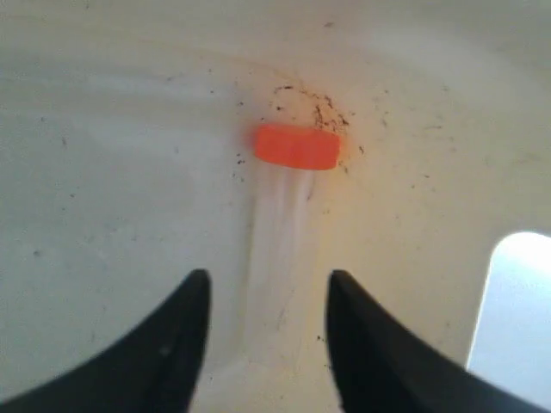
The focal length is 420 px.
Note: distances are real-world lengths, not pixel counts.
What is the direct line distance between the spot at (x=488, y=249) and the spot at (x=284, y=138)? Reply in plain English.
The distance is about 7.9 cm.

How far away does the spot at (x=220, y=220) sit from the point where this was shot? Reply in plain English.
The camera is 18.1 cm from the spot at (x=220, y=220).

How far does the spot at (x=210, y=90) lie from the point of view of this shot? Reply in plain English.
Looks like 16.7 cm.

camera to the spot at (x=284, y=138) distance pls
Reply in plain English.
It's roughly 16.3 cm from the lens.

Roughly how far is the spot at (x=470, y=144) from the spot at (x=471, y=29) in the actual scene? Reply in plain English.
The distance is about 4.7 cm.

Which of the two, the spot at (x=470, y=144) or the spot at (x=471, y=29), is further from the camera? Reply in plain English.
The spot at (x=470, y=144), it's more distant.

